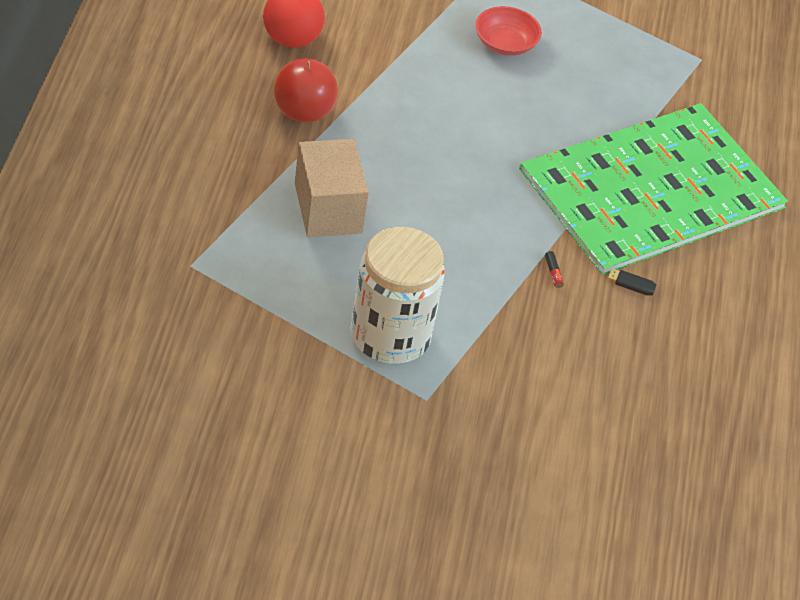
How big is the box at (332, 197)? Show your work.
Real span ≈ 10.0 cm
Endpoints: (328, 140), (335, 234)
Apparent span = √((335 − 328)² + (234 − 140)²) = 94 px
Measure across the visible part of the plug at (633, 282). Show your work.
Real span ≈ 5.0 cm
Endpoints: (609, 274), (654, 290)
Apparent span = √((654 − 609)² + (290 − 274)²) = 48 px
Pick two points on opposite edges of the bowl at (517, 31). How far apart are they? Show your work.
Real span ≈ 7.7 cm
Endpoints: (476, 31), (541, 31)
Apparent span = 541 − 476 = 65 px
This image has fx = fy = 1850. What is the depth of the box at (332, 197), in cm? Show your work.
Depth = focal length × real span ÷ apparent span = 1850 × 10.0 ÷ 94 = 196.8 cm
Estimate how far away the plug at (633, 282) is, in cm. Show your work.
Depth = focal length × real span ÷ apparent span = 1850 × 5.0 ÷ 48 = 192.7 cm
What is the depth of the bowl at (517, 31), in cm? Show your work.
Depth = focal length × real span ÷ apparent span = 1850 × 7.7 ÷ 65 = 219.2 cm
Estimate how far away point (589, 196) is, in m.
2.025
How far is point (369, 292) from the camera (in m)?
1.786
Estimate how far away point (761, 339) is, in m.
1.934
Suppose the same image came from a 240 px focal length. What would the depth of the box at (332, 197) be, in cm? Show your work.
Depth = focal length × real span ÷ apparent span = 240 × 10.0 ÷ 94 = 25.5 cm
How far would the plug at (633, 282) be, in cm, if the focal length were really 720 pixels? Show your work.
Depth = focal length × real span ÷ apparent span = 720 × 5.0 ÷ 48 = 75.0 cm
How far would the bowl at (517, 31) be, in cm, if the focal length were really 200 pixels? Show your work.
Depth = focal length × real span ÷ apparent span = 200 × 7.7 ÷ 65 = 23.7 cm
